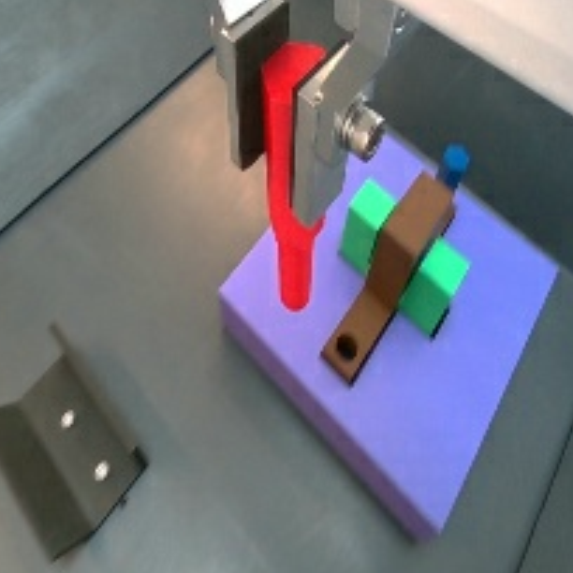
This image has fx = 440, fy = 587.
### Pick the farther one: the board at (450, 397) or pixel (490, 231).
Pixel (490, 231).

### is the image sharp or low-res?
It's fairly low-res and a bit soft, but the main shapes are clear.

### In terms of distance from the camera, by what margin does pixel (509, 192) exceed pixel (141, 372)?
80 millimeters.

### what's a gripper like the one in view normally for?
Grabbing and holding parts so a robot can move or assemble them.

### Work out how far pixel (554, 186) is from the camera's viewpoint.
461 millimeters.

### Along the viewing direction, how far away is the purple slab at (445, 422)?
363 millimeters.

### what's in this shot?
A metal gripper is holding a red tool-like part over a purple block with a brown bracket, a green bar and a blue peg on it, and a dark bent metal bracket sits off to the left.

